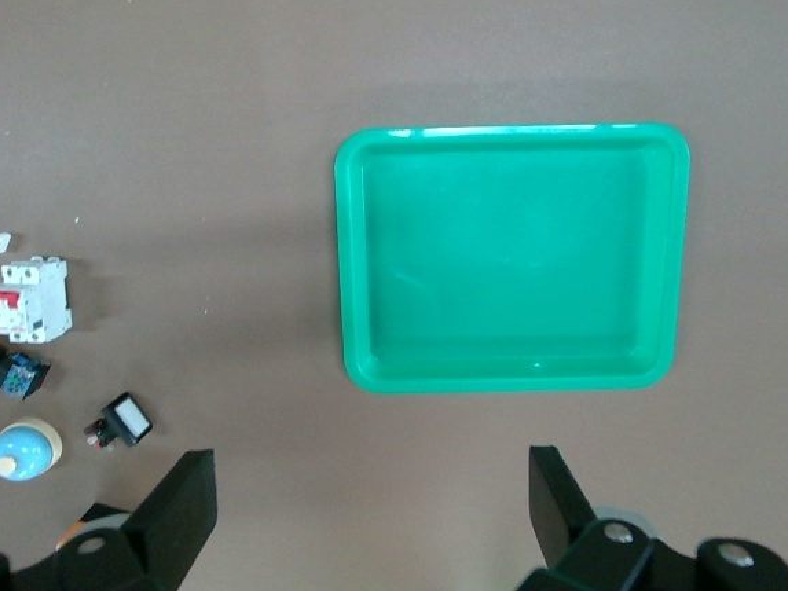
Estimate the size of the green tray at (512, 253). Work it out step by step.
Physical size ≈ 33.0 cm
Edges: (340, 262), (681, 254)
Size in the image = √((681 - 340)² + (262 - 254)²) = 341 px
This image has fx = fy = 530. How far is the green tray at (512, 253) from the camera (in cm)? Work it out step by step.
Distance = focal length · physical size / size in the image = 530 · 33.0 / 341 = 51.3 cm
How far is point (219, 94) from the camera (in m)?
0.509
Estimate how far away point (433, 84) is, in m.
0.503
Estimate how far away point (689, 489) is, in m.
0.588
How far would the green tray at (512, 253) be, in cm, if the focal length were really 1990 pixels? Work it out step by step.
Distance = focal length · physical size / size in the image = 1990 · 33.0 / 341 = 192.6 cm
